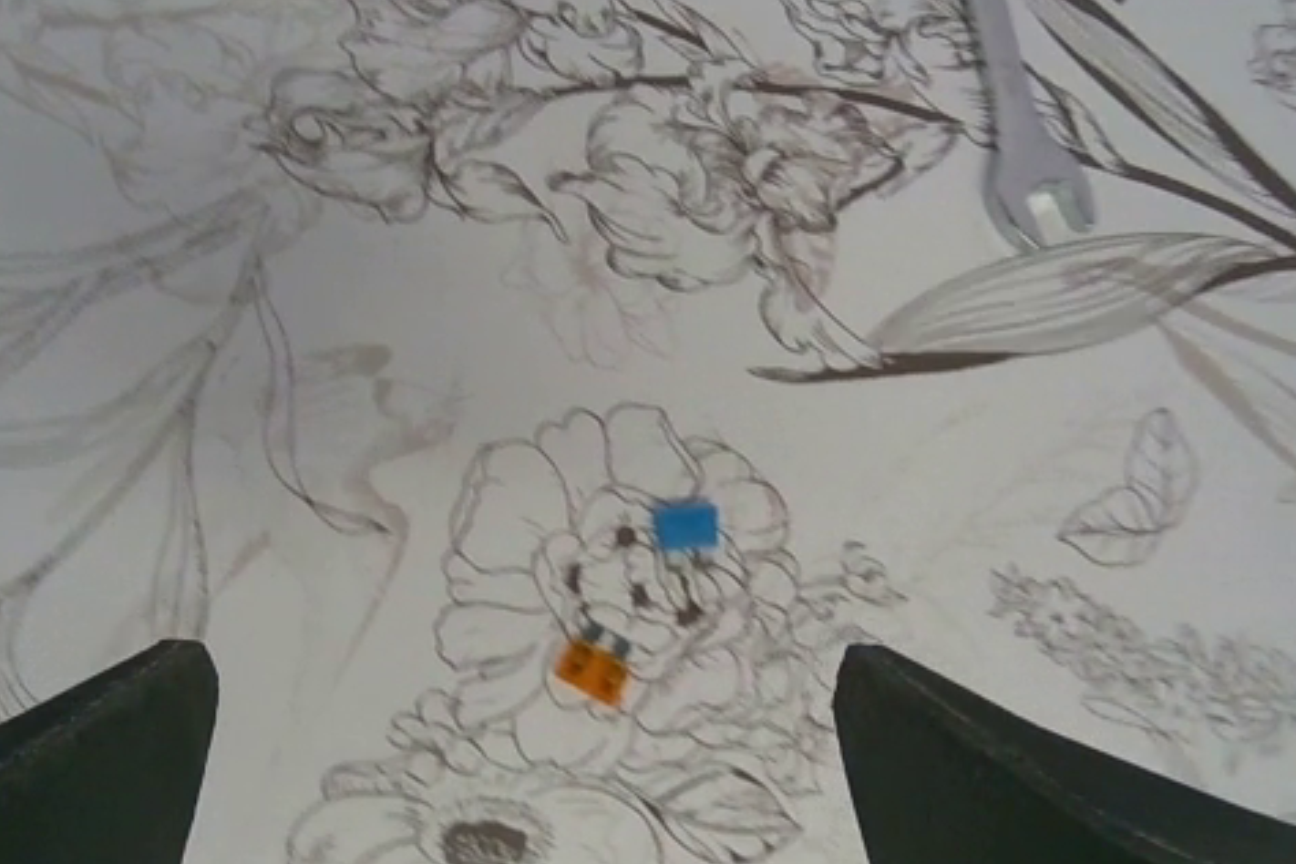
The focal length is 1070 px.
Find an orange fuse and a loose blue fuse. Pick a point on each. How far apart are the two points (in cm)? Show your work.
Orange fuse: at (594, 668), depth: about 29.7 cm
Loose blue fuse: at (684, 526), depth: about 30.9 cm
Offset across the image: about 4.8 cm
Depth offset = 30.9 - 29.7 = 1.2 cm
Straight-line distance = sqrt(offset across the image^2 + depth offset^2) = sqrt(4.8^2 + 1.2^2) = 4.9 cm
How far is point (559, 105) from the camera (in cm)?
31.6
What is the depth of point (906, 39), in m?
0.35
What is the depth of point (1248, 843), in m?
0.08
